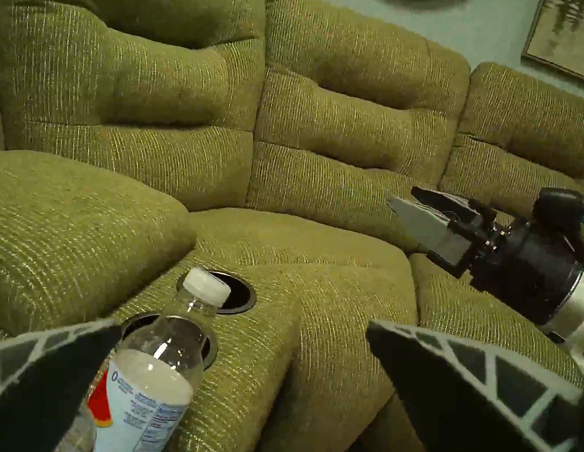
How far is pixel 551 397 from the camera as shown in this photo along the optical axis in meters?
0.068

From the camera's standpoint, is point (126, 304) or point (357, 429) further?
point (357, 429)

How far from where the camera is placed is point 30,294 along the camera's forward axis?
0.309 metres

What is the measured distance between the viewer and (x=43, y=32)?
0.595 m

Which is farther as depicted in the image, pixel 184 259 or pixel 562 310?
pixel 184 259

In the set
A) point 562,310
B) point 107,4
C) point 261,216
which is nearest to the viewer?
point 562,310

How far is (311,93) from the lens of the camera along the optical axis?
1.134 metres

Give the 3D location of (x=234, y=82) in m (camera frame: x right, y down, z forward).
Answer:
(-0.141, -0.372, 0.969)

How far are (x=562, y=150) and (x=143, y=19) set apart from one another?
1284 millimetres

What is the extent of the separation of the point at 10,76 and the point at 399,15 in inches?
58.79

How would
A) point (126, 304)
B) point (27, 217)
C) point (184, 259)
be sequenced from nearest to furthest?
point (27, 217)
point (126, 304)
point (184, 259)

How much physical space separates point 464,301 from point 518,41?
1.215 metres

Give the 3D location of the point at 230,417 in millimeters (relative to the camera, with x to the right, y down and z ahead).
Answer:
(-54, 176, 338)

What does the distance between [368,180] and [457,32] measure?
0.853 meters

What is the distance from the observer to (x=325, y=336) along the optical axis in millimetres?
672

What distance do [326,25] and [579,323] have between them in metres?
1.051

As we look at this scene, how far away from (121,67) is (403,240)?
95.9 cm

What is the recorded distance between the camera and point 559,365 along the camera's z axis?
76.6 centimetres

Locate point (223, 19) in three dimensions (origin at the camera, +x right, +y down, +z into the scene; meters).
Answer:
(-0.167, -0.529, 0.933)

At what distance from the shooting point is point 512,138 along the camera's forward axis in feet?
4.046

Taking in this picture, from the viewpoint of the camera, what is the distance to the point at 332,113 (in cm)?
115.0

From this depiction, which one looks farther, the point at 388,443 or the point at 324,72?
the point at 324,72

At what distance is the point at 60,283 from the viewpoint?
330 millimetres
